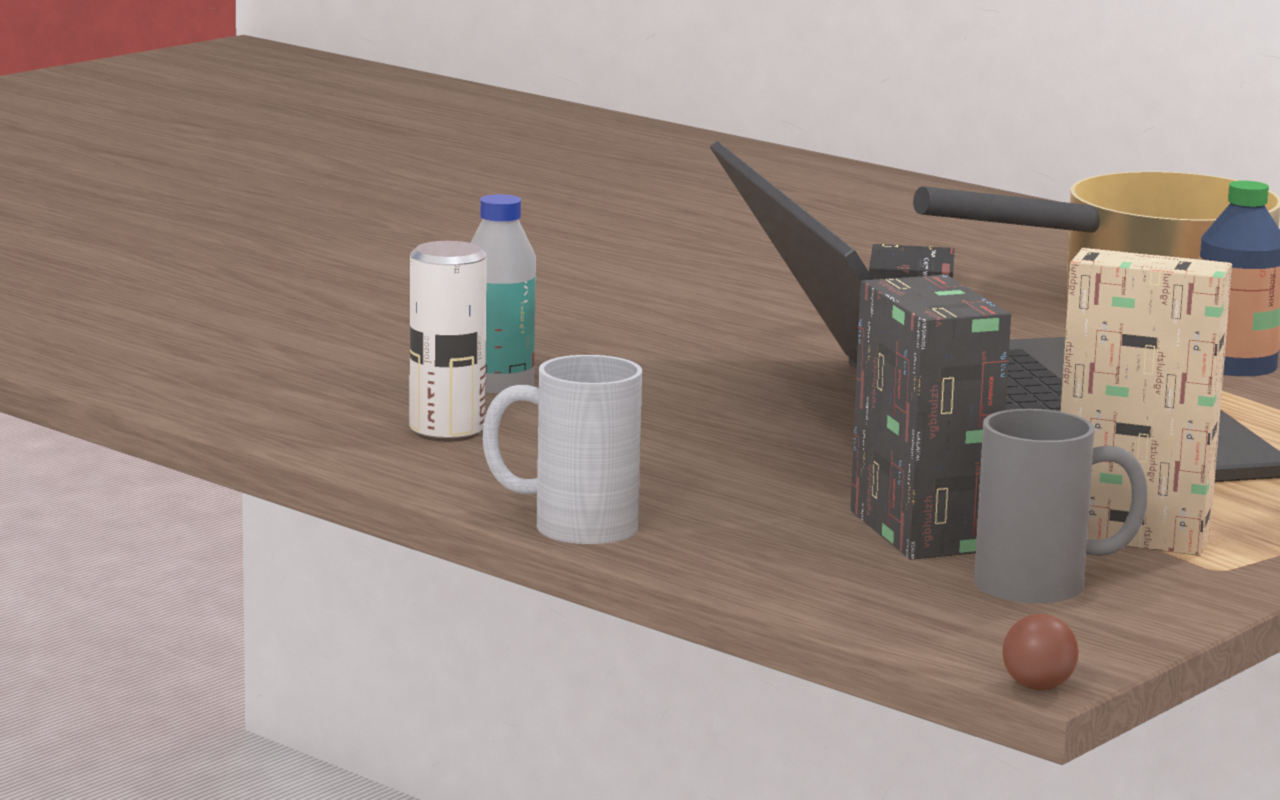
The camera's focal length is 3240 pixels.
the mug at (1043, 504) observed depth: 2.0 m
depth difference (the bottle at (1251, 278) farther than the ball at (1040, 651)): 0.6 m
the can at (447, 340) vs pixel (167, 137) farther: Pixel (167, 137)
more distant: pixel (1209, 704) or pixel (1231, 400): Pixel (1209, 704)
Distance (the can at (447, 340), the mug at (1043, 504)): 0.5 m
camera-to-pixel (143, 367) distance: 2.4 m
